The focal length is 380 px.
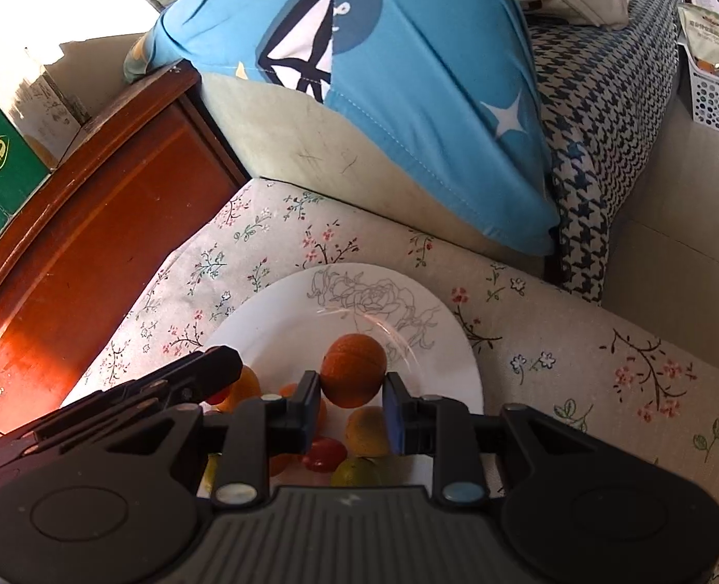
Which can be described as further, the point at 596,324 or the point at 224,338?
the point at 224,338

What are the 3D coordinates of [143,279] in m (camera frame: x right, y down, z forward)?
(-0.233, -0.013, 0.371)

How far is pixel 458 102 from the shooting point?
0.151 metres

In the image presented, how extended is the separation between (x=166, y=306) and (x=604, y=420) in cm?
35.6

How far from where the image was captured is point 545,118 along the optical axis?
0.727ft

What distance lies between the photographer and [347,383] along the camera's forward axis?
13.5 centimetres

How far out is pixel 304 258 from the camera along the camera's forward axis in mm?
292

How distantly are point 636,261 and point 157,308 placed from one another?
0.686m

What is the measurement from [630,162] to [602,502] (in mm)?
496

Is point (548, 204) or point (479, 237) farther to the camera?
point (479, 237)

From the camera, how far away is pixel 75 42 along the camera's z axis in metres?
0.439

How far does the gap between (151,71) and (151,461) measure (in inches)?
19.32

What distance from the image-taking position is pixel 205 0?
0.637 feet

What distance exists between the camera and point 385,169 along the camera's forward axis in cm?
22.9

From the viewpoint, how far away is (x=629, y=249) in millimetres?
535

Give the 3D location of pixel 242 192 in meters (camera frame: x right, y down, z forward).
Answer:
(-0.124, -0.105, 0.386)

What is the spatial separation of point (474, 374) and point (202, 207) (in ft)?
1.107

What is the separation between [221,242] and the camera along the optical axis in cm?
35.5

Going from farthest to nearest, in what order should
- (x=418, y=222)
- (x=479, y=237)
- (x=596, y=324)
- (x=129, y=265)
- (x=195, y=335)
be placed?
(x=129, y=265)
(x=195, y=335)
(x=418, y=222)
(x=479, y=237)
(x=596, y=324)

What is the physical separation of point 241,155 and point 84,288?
223 mm

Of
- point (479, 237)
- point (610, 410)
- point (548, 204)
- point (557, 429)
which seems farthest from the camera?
point (479, 237)

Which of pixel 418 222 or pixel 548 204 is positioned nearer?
pixel 548 204

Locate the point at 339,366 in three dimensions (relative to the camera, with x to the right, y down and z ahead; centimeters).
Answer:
(-0.7, 2.7, 13.7)
